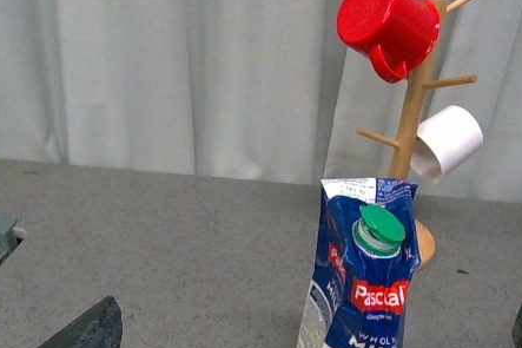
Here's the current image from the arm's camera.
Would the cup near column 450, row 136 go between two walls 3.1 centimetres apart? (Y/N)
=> N
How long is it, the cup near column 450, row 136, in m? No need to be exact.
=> 0.09 metres
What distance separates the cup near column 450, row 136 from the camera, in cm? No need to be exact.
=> 52 centimetres
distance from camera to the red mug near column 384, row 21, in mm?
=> 397 millimetres
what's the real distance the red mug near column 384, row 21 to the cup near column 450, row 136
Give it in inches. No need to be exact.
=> 7 inches
